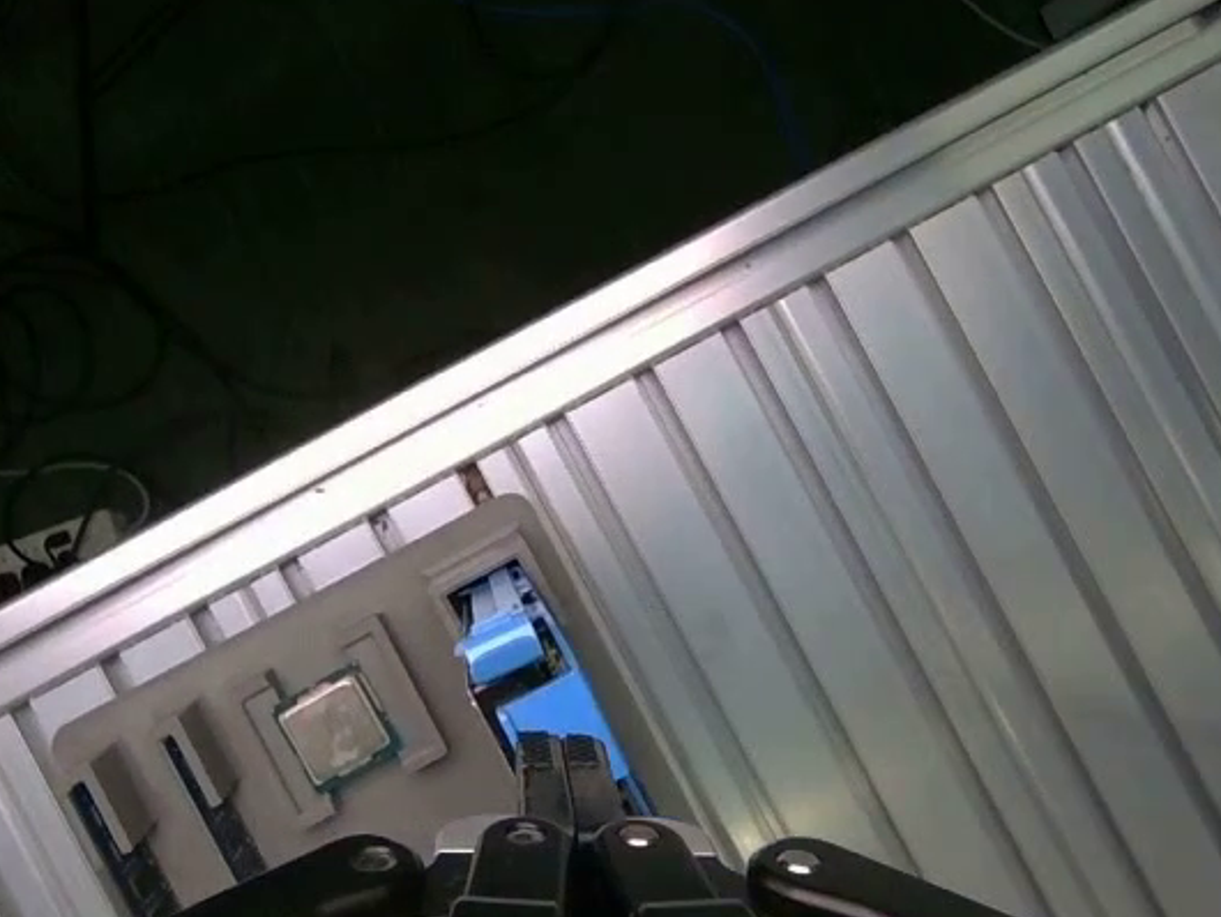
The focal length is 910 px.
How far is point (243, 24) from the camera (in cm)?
119.2
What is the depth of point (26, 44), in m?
1.187
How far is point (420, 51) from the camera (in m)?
1.200
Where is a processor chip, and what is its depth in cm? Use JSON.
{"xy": [332, 726], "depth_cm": 33.7}
